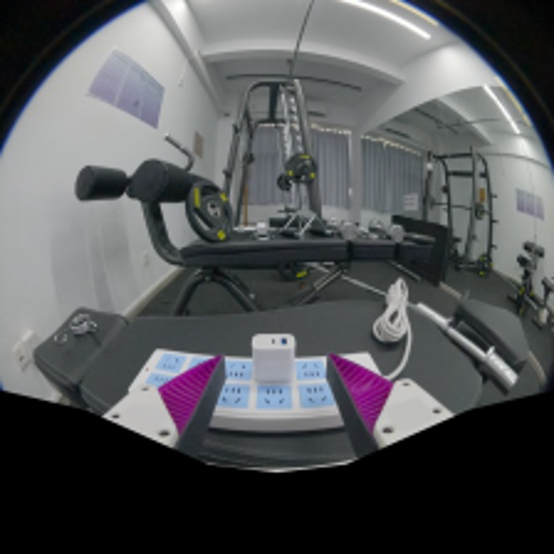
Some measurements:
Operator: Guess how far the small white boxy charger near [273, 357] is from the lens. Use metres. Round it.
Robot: 0.21
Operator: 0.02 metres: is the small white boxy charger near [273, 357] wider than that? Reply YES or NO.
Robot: YES
